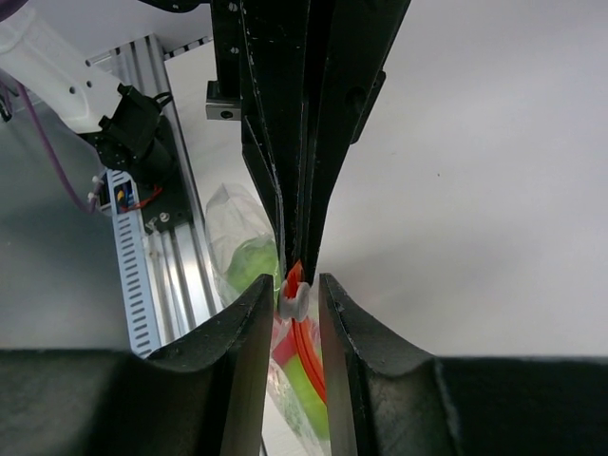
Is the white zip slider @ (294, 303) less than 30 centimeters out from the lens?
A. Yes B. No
A

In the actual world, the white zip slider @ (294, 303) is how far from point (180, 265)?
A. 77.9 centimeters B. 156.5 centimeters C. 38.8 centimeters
C

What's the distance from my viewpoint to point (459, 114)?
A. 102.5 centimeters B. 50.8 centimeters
B

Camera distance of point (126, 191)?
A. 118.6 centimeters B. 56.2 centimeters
B

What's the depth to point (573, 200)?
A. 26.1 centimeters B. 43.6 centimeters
B

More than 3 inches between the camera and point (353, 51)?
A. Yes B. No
A

